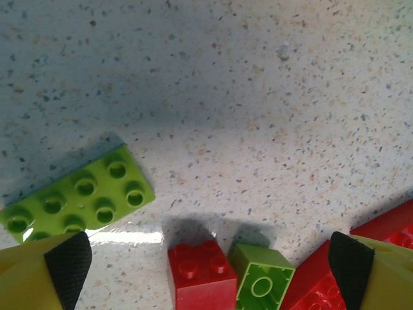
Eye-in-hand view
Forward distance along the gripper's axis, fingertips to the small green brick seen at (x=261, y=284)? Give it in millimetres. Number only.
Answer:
29
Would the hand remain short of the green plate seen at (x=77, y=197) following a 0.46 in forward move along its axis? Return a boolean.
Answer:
True
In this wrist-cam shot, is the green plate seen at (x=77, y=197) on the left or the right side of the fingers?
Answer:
left
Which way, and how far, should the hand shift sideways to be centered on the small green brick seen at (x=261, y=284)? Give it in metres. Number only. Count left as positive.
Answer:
-0.031
